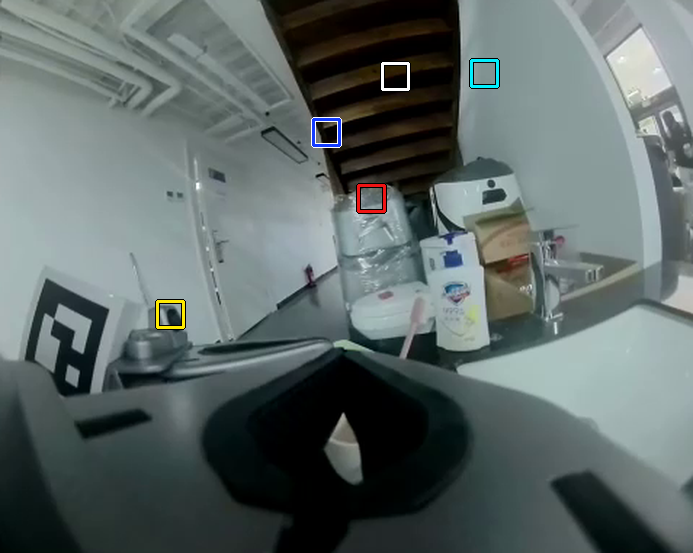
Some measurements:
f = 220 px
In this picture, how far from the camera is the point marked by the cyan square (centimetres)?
96 cm
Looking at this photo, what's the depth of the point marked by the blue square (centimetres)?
170 cm
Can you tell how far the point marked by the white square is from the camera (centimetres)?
123 cm
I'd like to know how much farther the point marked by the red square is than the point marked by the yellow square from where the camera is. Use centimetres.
121 cm
